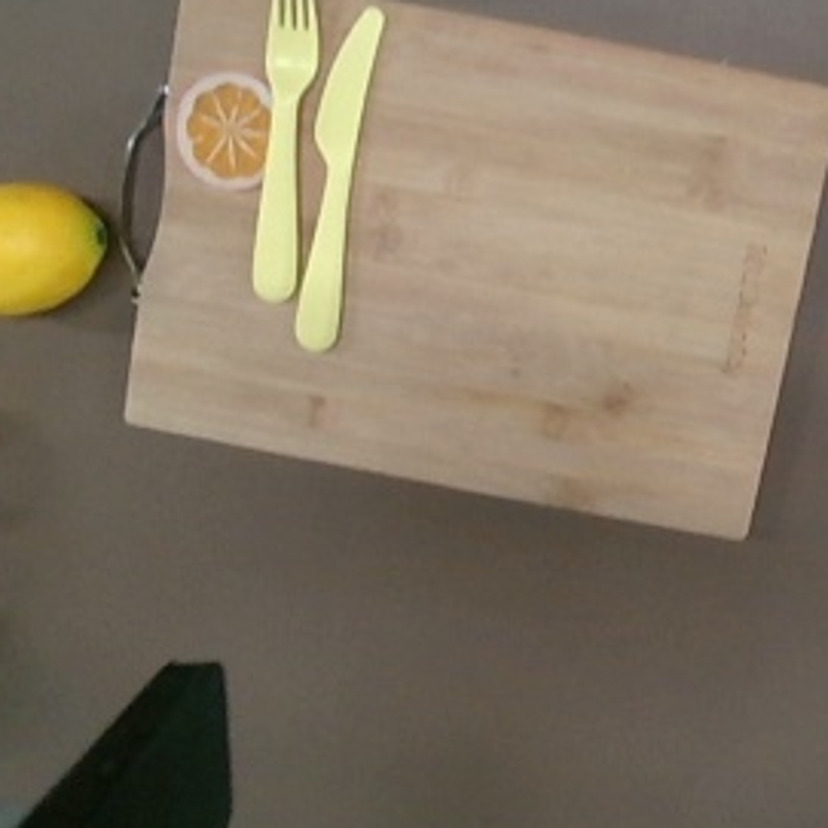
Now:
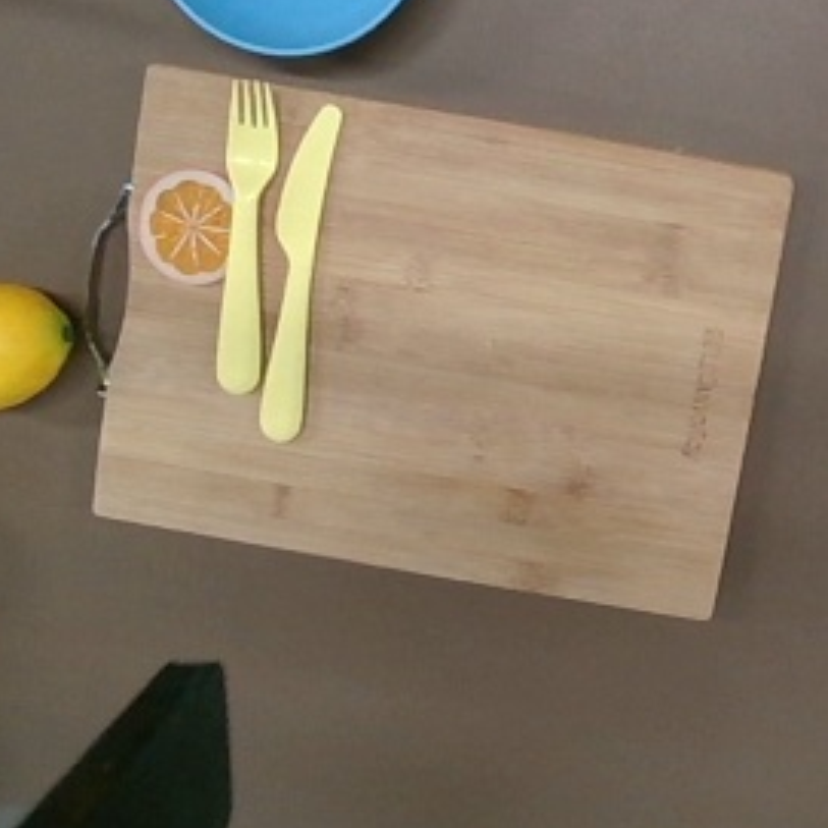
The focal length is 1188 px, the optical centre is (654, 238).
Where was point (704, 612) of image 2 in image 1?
[739, 531]
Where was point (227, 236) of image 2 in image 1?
[265, 141]
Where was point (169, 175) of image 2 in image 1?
[207, 77]
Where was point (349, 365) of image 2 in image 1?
[387, 275]
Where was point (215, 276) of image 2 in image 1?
[252, 181]
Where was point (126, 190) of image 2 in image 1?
[163, 93]
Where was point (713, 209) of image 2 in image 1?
[759, 122]
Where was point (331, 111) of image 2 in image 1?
[373, 15]
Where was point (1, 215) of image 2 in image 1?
[34, 116]
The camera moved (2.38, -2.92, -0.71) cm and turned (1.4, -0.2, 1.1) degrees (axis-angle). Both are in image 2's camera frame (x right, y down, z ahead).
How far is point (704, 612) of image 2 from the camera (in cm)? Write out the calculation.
Match in image 1: (739, 531)
Lens distortion: small
With the camera's turn undone = (739, 531) rotated by (-1.4, 0.2, -1.1) degrees = (750, 560)
Parallax in y = 560 - 612 = -52 px
Pixels from centre = 560 - 238 = 322 px
Depth = (focal length * move down - pixels from centre * move ahead) / parallax = (1188 * (-2.92) - 322 * (-0.71)) / (-52) = (-3468.96 - (-228.62)) / (-52) = -3240.34 / (-52) = 62.3 cm
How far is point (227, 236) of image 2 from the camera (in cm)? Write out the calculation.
Match in image 1: (265, 141)
Lens distortion: small
With the camera's turn undone = (265, 141) rotated by (-1.4, 0.2, -1.1) degrees = (269, 178)
Parallax in y = 178 - 236 = -58 px
Pixels from centre = 178 - 238 = -60 px
Depth = (focal length * move down - pixels from centre * move ahead) / parallax = (1188 * (-2.92) - (-60) * (-0.71)) / (-58) = (-3468.96 - 42.6) / (-58) = -3511.56 / (-58) = 60.5 cm
